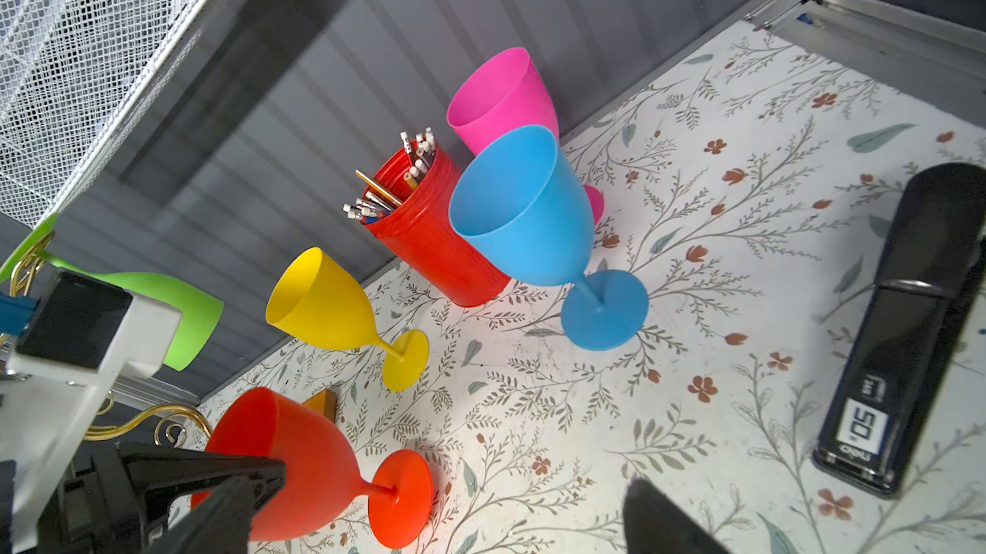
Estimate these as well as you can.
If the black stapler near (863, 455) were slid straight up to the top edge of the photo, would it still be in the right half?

Yes

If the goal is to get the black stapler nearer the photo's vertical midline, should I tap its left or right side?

Right

